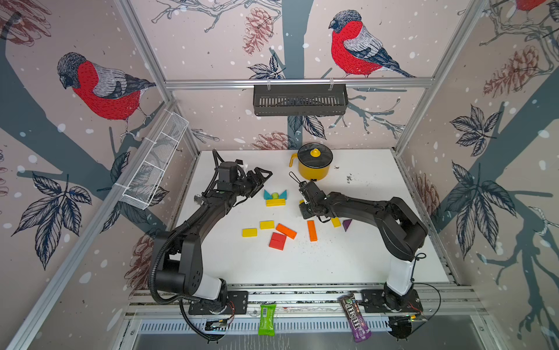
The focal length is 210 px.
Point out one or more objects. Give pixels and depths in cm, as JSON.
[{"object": "leftmost yellow block", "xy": [246, 232], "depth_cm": 91.3}, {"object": "green snack packet", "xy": [267, 311], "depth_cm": 71.5}, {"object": "purple m&m candy packet", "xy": [361, 332], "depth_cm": 68.2}, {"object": "yellow pot with lid", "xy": [314, 160], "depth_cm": 106.3}, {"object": "red square block", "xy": [277, 241], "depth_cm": 90.7}, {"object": "black wire shelf basket", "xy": [285, 99], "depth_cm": 107.5}]
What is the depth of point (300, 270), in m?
0.820
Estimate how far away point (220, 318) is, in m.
0.725
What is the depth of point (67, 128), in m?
0.559
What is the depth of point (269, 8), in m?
0.765
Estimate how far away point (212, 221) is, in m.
0.570
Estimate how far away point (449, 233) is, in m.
0.877
